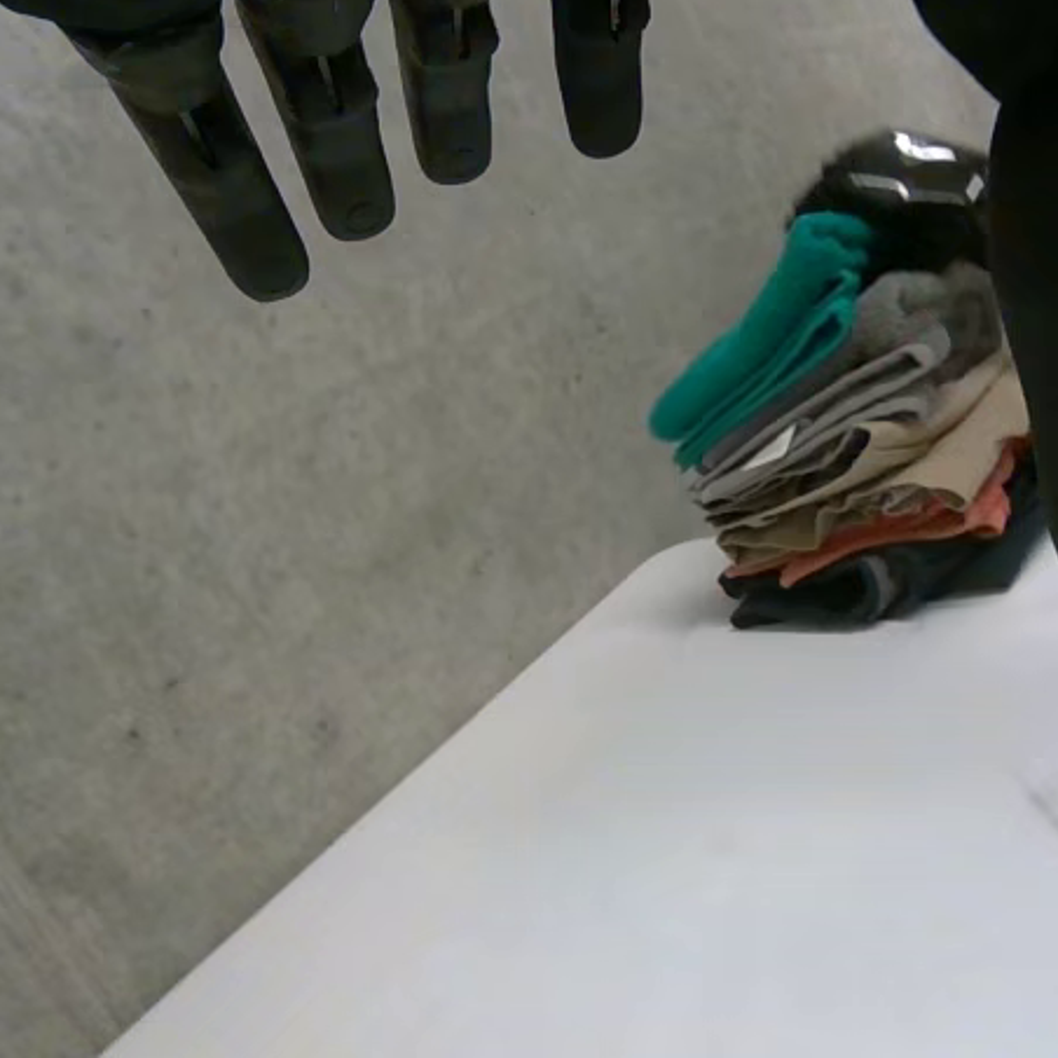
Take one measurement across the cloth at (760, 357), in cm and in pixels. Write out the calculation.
True size: about 21.7 cm
Endpoints: (681, 460), (864, 222)
Size in pixels = sqrt((864 - 681)^2 + (460 - 222)^2) = 300 px
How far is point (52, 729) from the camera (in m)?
0.56
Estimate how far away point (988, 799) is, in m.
0.43
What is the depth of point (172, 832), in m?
0.61
